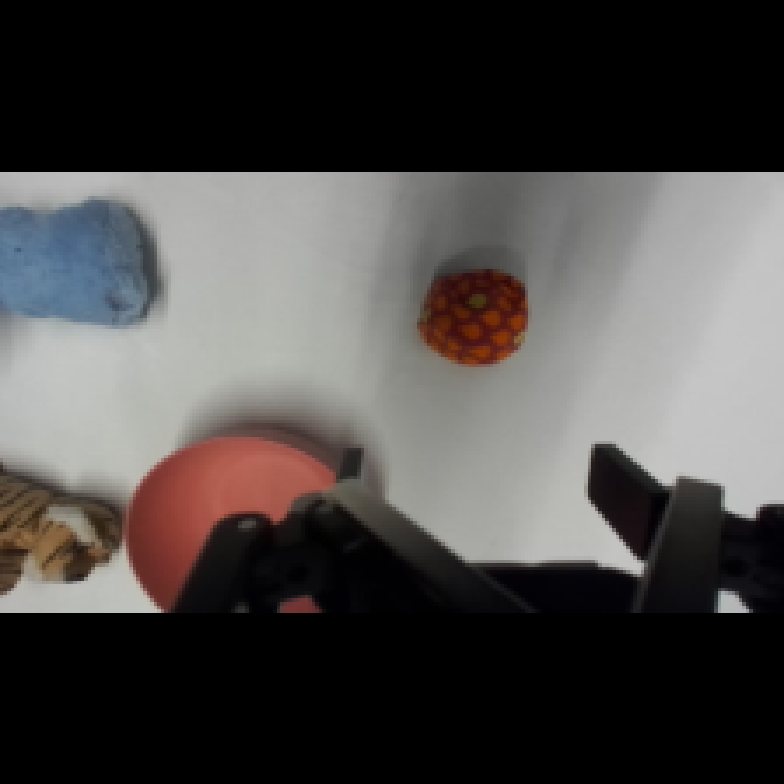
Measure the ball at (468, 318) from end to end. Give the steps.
True size ≈ 6.4 cm
Edges: (421, 318), (526, 318)
Apparent size = 526 - 421 = 105 px
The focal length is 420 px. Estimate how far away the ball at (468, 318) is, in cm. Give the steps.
Distance = focal length × true size / apparent size = 420 × 6.4 / 105 = 25.6 cm
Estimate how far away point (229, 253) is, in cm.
29.5
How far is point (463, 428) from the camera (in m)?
0.330
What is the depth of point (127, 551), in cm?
29.3
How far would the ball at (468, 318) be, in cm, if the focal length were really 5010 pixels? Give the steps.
Distance = focal length × true size / apparent size = 5010 × 6.4 / 105 = 305.4 cm
